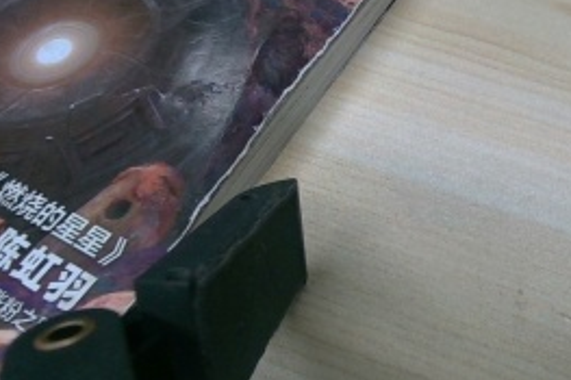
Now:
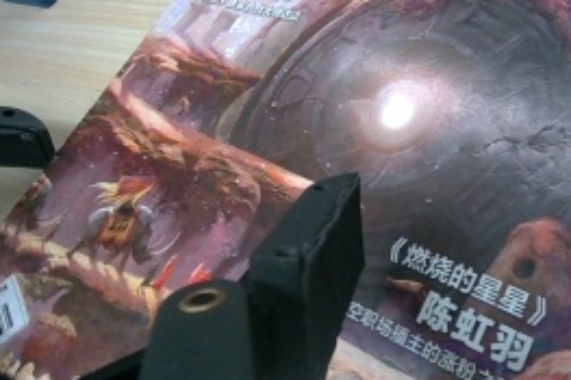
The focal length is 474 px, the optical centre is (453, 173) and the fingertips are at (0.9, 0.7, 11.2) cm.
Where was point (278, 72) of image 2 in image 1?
out of view
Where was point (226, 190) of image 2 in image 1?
out of view
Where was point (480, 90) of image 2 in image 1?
[148, 40]
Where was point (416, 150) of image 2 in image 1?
[58, 89]
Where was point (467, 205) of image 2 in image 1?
[87, 145]
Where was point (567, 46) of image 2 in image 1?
[248, 13]
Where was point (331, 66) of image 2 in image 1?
out of view
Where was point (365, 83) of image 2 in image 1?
[34, 17]
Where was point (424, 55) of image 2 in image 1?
[107, 0]
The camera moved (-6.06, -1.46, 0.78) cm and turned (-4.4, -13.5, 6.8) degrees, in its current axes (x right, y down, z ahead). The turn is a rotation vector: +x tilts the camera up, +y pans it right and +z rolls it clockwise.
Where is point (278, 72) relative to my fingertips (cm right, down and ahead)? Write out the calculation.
Match in image 1: out of view, so can't triangulate
Depth by eye ≈ 15.3 cm
Right of the camera = (x − centre x) × depth / focal length = (278 − 453) × 15.3 / 474 = -5.6 cm
Down from the camera = (y − centre y) × depth / focal length = (72 − 173) × 15.3 / 474 = -3.3 cm
Offset = (right, down, depth) − fingertips = (-5.6, -3.3, 15.3) − (0.9, 0.7, 11.2) = (-6.5, -4.0, 4.1) cm
Between the fingers? no
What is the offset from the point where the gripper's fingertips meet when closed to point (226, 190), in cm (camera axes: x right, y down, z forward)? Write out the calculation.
Match in image 1: out of view, so can't triangulate
Depth by eye ≈ 13.8 cm
Right of the camera = (x − centre x) × depth / focal length = (226 − 453) × 13.8 / 474 = -6.6 cm
Down from the camera = (y − centre y) × depth / focal length = (190 − 173) × 13.8 / 474 = 0.5 cm
Offset = (right, down, depth) − fingertips = (-6.6, 0.5, 13.8) − (0.9, 0.7, 11.2) = (-7.5, -0.2, 2.6) cm
Between the fingers? no
